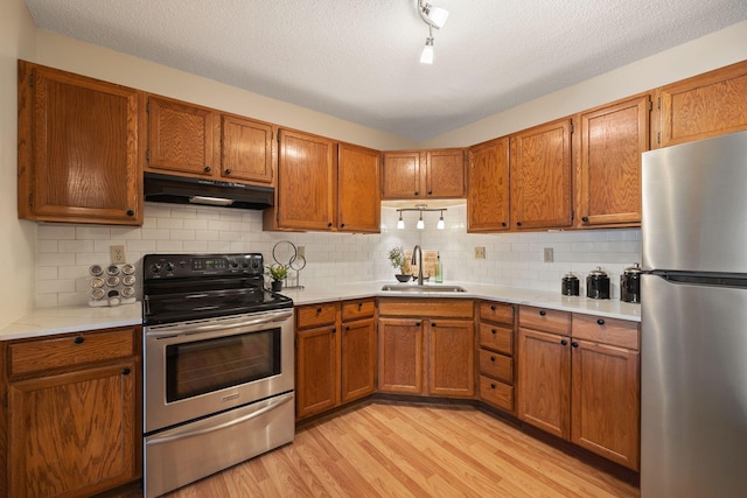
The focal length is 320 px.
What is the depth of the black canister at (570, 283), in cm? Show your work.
Edge pixels: (570, 272), (570, 296)
Physical span ≈ 18.1 cm
Span in pixels = 296 − 272 = 24 px
Depth = focal length × physical span / span in pixels = 320 × 18.1 / 24 = 241.3 cm
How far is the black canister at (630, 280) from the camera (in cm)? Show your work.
Edge pixels: (634, 263), (632, 303)
Physical span ≈ 26.1 cm
Span in pixels = √((634 − 632)² + (303 − 263)²) = 40 px
Depth = focal length × physical span / span in pixels = 320 × 26.1 / 40 = 208.8 cm
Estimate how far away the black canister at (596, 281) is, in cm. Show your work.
Edge pixels: (599, 266), (598, 299)
Physical span ≈ 23.1 cm
Span in pixels = √((599 − 598)² + (299 − 266)²) = 33 px
Depth = focal length × physical span / span in pixels = 320 × 23.1 / 33 = 224.0 cm
